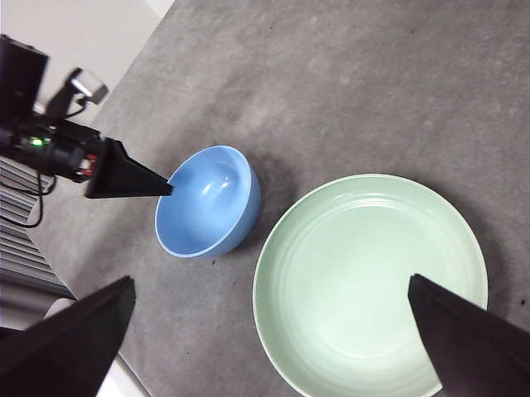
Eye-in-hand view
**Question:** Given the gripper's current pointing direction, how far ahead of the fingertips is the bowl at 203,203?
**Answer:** ~33.5 centimeters.

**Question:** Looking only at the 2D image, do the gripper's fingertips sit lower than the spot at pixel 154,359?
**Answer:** No.

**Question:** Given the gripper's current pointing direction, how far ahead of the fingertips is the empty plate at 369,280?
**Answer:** ~17.5 centimeters.

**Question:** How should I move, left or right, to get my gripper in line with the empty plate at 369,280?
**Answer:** Right.

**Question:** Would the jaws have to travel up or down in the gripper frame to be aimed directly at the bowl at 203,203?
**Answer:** Down.

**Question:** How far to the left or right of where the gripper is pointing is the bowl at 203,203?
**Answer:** 8.7 centimeters left.

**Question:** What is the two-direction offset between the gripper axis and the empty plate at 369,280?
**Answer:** 8.6 centimeters right, 11.5 centimeters down.

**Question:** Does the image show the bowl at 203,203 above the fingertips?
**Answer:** Yes.

